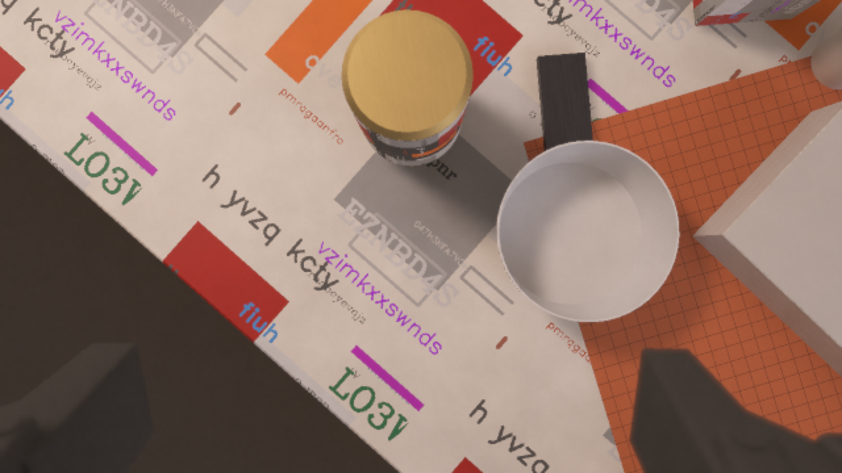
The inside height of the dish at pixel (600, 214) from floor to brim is 5 cm.
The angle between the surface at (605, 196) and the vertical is 90°.
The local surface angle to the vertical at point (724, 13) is 0°.
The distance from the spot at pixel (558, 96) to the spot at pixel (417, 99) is 15 cm.
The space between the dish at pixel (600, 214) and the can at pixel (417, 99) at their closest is 5 cm.
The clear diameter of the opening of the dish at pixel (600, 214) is 11 cm.
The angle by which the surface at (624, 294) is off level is 82°.
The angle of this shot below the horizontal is 89°.
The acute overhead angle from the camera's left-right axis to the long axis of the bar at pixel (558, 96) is 85°.
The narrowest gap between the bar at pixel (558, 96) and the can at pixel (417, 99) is 6 cm.
